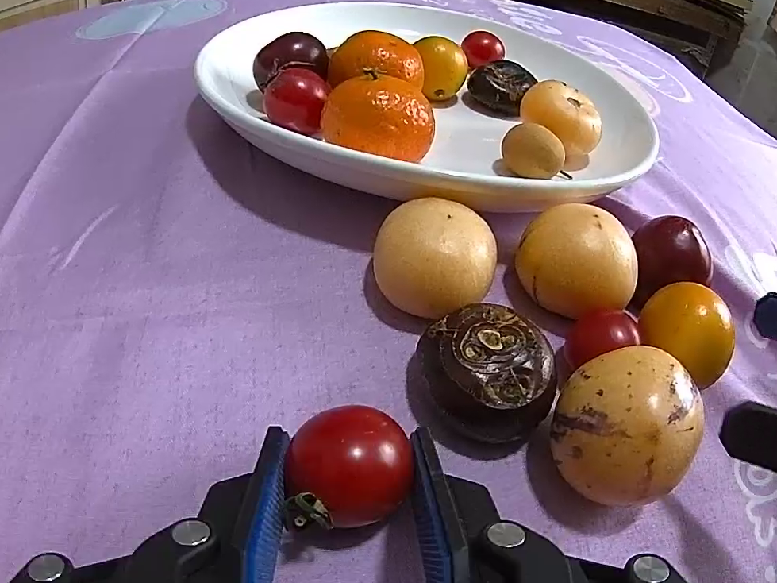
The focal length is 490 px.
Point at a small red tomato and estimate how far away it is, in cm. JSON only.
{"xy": [350, 466], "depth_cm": 10.2}
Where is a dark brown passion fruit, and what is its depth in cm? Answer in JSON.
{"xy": [489, 370], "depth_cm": 12.8}
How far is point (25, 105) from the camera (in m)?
0.276
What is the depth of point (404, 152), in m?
0.186
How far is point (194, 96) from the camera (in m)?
0.272
